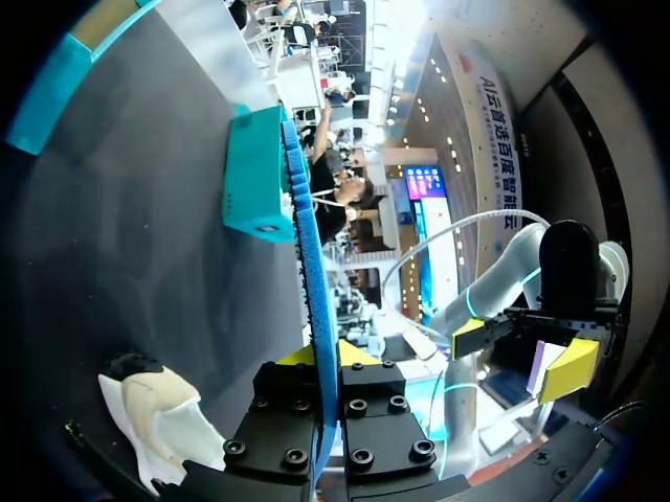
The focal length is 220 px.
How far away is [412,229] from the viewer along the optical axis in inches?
244.21

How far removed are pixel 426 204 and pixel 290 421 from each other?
691.3 cm

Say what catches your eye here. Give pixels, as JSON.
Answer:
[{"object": "insole", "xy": [315, 272]}, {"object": "shoe", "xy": [158, 419]}]

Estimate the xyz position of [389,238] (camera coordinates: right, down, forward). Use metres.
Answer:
(1.632, -0.496, 6.225)

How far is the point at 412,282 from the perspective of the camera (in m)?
6.06

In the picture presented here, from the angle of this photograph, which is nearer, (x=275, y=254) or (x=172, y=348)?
(x=172, y=348)

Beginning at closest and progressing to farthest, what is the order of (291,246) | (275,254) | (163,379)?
(163,379)
(275,254)
(291,246)

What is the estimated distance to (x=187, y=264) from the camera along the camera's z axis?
0.32m

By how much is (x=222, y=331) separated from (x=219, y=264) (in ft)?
0.46

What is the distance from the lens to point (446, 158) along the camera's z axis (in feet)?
18.47

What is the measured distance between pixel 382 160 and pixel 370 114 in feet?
5.30

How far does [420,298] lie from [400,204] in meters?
2.84

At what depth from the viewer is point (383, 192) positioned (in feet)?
20.53

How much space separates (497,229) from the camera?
14.138ft

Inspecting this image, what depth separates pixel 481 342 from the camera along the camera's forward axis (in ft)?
0.46

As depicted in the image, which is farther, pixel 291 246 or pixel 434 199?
pixel 434 199

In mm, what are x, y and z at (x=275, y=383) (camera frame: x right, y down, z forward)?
(-22, 49, 73)

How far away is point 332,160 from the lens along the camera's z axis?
2.70 m
